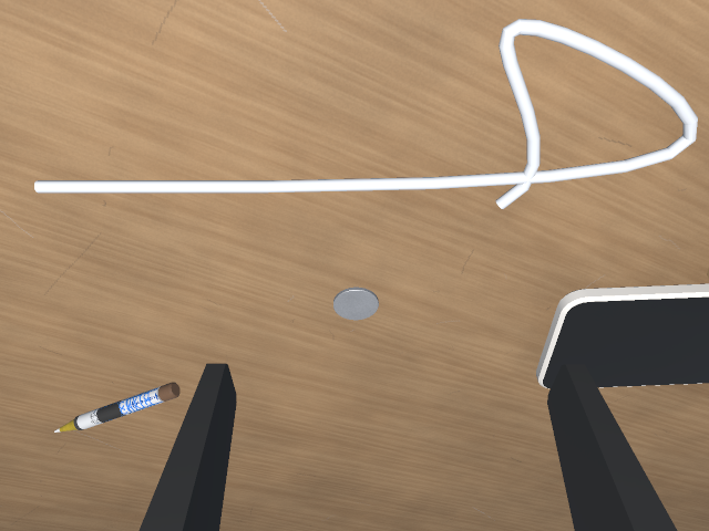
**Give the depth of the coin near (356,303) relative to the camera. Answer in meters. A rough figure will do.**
0.27 m

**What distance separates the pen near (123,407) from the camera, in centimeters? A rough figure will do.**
31 cm

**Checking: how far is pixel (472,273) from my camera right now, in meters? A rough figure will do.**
0.26 m

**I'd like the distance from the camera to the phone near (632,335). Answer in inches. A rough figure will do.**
11 in

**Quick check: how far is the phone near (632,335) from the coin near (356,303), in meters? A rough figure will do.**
0.14 m

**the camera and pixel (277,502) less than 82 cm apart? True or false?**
true

